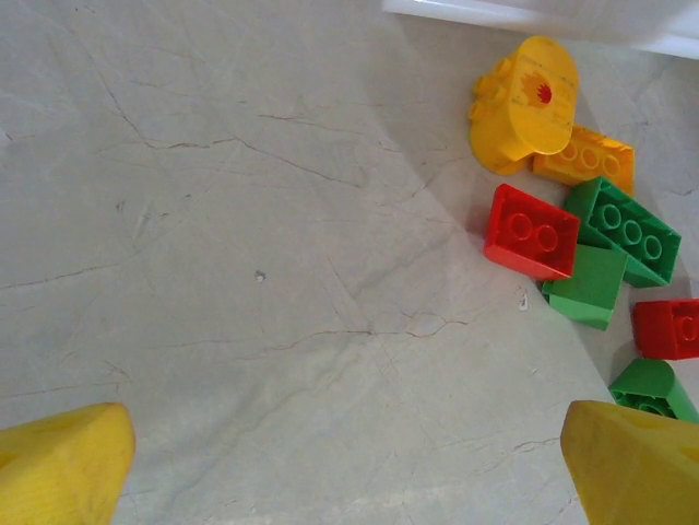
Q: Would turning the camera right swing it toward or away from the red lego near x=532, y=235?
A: Toward.
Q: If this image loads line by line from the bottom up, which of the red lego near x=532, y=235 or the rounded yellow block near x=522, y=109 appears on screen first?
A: The red lego.
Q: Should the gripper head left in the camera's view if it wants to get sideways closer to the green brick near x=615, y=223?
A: No.
